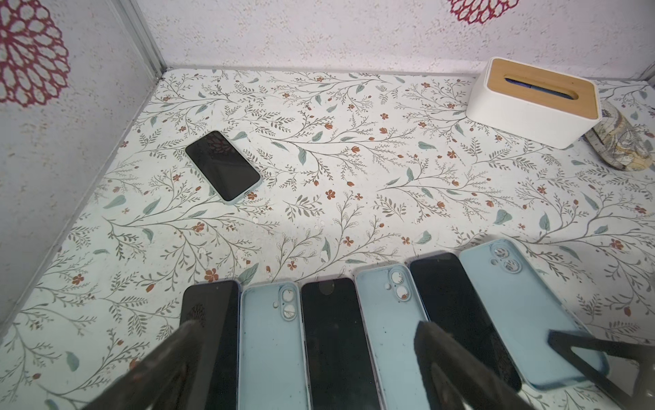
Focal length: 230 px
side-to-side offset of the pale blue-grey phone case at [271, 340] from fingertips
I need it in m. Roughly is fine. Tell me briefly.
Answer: Estimate: 0.04 m to the left.
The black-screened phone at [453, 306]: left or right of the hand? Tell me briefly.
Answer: Looks like right.
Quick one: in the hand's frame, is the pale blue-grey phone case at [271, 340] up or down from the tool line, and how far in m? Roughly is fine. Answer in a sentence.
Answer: It's 0.17 m down.
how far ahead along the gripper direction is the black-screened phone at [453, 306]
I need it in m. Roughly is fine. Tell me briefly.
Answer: Roughly 0.14 m ahead of the tips.
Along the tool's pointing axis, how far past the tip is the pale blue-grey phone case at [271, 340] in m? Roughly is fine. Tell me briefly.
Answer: 0.11 m from the fingertips.
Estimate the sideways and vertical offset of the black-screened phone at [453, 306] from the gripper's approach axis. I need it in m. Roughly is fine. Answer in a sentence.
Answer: Move the gripper 0.18 m to the right and 0.15 m down.
